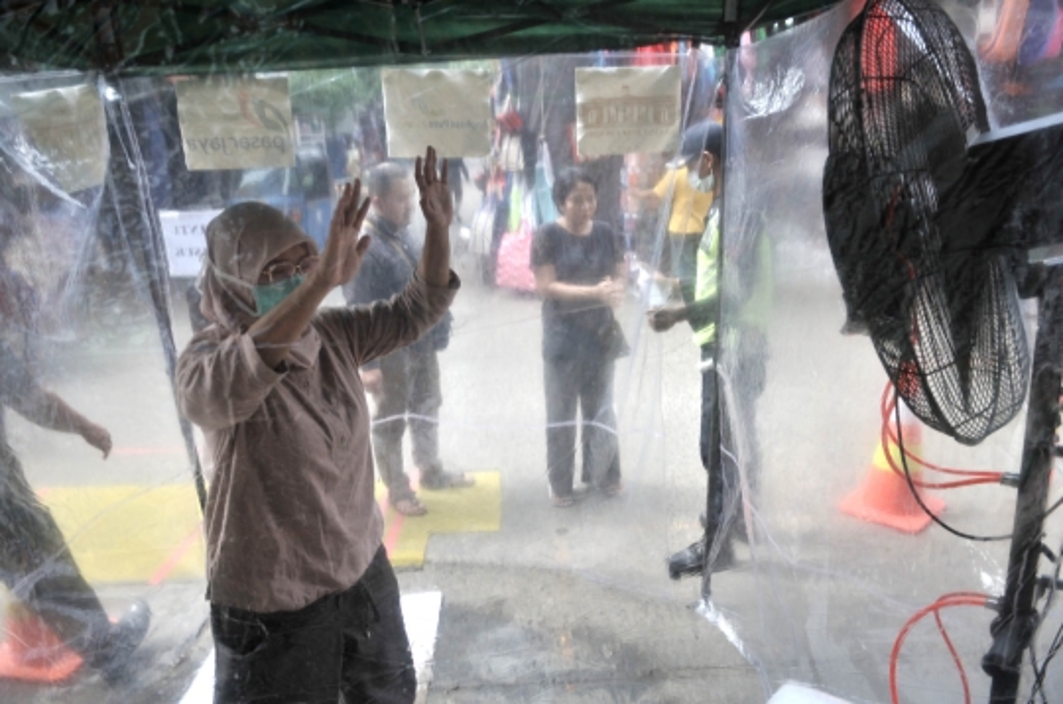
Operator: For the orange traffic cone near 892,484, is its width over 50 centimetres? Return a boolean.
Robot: False
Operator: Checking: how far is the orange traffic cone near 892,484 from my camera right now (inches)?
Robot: 142.8 inches.
